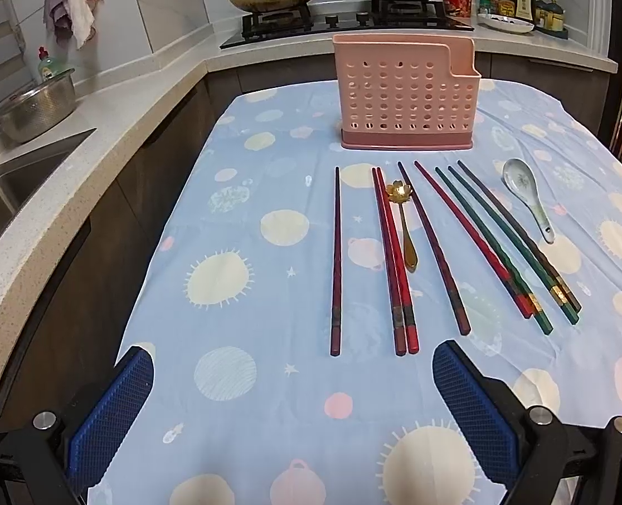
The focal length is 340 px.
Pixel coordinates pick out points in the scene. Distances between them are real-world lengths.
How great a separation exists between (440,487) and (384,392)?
7.9 cm

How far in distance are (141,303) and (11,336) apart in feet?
0.501

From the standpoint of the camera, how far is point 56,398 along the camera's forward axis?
29.6 centimetres

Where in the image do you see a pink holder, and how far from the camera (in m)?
[407,98], 0.378 m

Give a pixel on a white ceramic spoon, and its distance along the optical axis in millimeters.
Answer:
(526, 197), 338 millimeters

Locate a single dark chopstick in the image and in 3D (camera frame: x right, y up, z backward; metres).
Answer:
(336, 263), at (0.023, -0.009, -0.303)

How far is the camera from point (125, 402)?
8.4 cm

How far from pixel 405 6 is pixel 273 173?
92.8 centimetres

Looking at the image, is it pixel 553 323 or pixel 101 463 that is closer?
pixel 101 463

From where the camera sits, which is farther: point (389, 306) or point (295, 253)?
point (295, 253)

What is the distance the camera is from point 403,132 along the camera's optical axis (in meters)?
0.413

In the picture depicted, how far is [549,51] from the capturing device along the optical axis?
27.01 inches

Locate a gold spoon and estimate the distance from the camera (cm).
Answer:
[405,229], 32.6 cm

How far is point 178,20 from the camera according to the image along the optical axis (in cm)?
89.2

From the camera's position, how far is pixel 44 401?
27.2 cm

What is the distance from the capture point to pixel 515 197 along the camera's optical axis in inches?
13.52

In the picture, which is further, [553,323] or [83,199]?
[83,199]

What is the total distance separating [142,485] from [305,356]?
0.514 feet

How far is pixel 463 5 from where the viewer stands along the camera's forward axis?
950mm

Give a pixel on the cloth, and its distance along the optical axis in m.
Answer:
(266, 440), 0.202 m

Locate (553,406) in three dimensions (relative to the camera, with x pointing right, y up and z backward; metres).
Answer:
(0.177, -0.111, -0.183)

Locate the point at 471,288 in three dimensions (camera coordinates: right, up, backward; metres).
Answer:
(0.137, -0.031, -0.268)
